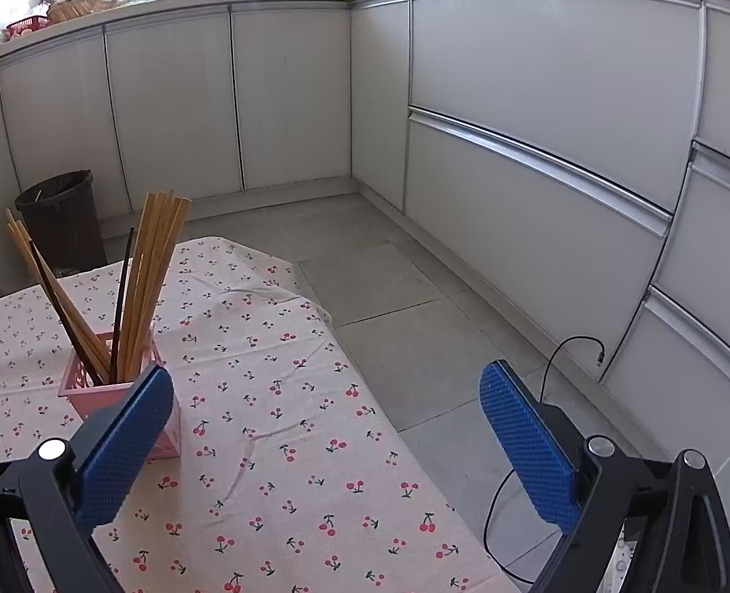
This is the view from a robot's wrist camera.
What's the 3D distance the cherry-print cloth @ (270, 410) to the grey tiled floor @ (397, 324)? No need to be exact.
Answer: ~54 cm
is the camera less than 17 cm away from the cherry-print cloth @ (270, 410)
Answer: No
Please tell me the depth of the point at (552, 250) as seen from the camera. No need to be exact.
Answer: ~64 cm
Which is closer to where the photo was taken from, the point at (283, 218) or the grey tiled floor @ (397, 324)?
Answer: The grey tiled floor @ (397, 324)
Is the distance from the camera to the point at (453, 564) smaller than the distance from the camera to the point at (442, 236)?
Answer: Yes
